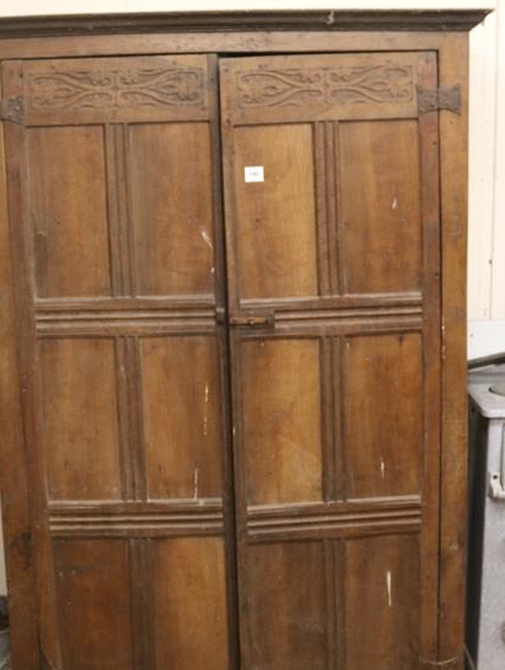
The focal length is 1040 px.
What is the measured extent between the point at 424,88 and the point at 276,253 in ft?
1.74

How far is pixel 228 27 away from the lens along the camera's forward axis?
2.49m

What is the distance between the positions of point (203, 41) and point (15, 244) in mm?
668

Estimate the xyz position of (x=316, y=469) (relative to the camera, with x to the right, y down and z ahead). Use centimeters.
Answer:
(16, 34, 265)

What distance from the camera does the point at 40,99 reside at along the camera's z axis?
8.26 feet

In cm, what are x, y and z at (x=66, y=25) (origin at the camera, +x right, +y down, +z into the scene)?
(-44, -73, 248)

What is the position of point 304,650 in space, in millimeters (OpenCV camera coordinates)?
(137, 832, 2721)

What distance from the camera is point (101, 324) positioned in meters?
2.59

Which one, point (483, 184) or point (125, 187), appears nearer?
point (125, 187)

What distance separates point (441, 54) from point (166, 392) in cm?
106

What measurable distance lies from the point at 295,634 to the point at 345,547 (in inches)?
10.6

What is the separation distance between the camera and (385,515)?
2.68 meters

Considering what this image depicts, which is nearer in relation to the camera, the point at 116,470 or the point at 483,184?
the point at 116,470

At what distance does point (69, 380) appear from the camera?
2.62 metres

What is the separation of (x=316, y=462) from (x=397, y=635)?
53 cm

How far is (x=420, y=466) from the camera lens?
267 cm

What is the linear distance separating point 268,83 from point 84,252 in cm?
60

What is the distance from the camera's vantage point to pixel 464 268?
8.50 feet

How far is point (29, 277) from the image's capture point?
8.45ft

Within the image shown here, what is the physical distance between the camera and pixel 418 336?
2.62 metres

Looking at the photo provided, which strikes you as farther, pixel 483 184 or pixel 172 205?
pixel 483 184
